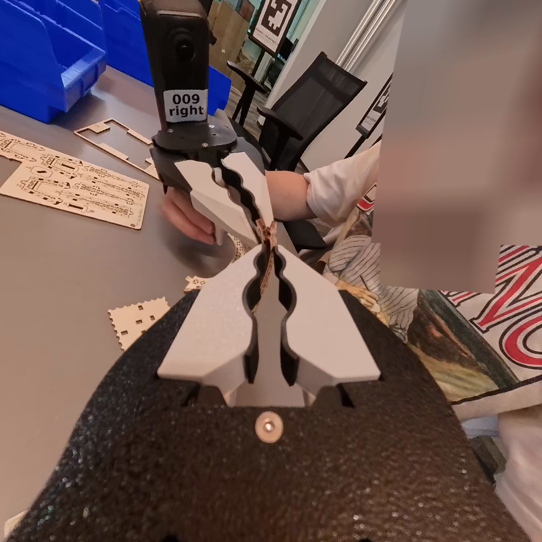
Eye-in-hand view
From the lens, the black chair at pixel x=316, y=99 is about 1.190 meters away.
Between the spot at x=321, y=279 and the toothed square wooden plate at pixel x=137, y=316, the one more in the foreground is the spot at x=321, y=279.
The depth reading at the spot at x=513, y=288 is 0.239 meters.
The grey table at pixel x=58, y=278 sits 0.182 meters from the camera.
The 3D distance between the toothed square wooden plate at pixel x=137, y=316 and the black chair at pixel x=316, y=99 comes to 1.410 meters.
